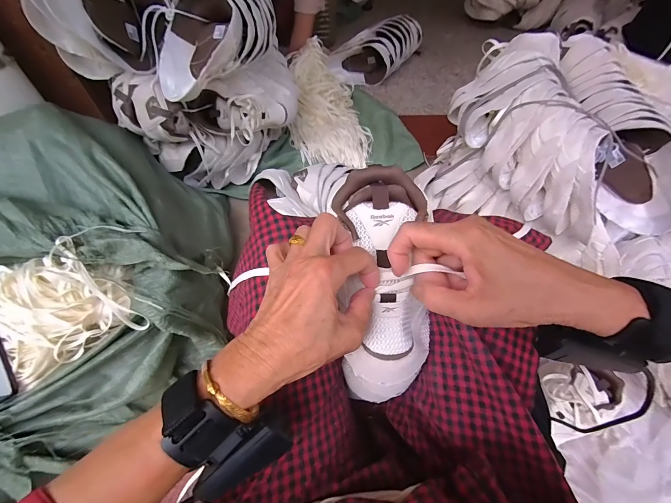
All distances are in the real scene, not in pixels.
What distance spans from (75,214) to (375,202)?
541 millimetres

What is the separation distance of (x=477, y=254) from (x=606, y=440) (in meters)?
0.694

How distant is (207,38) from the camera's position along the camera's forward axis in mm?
628

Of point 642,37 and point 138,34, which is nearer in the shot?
point 138,34

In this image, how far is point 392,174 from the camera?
31.2 centimetres

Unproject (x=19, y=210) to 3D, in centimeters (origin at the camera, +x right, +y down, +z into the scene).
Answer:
(-52.3, -6.8, 50.5)

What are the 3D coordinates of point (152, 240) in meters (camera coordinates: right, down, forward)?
(-0.317, -0.019, 0.529)

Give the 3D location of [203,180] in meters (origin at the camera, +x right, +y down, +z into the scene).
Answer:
(-0.363, -0.196, 0.840)

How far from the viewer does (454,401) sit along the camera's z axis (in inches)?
11.46

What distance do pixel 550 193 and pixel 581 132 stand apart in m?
0.103

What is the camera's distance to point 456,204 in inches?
26.94

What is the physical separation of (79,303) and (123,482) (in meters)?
0.440

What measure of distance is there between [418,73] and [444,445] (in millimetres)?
1256

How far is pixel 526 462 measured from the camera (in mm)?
258

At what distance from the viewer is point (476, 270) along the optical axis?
222 mm

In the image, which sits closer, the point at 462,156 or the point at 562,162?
the point at 562,162

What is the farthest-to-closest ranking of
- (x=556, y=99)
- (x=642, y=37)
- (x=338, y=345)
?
(x=642, y=37) → (x=556, y=99) → (x=338, y=345)

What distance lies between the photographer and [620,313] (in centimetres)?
19.6

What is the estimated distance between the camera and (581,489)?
581 millimetres

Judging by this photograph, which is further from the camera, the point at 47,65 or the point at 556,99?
the point at 47,65

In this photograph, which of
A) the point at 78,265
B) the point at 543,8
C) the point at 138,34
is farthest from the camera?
the point at 543,8

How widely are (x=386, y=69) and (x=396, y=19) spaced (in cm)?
23.3

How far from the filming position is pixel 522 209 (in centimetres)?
56.9
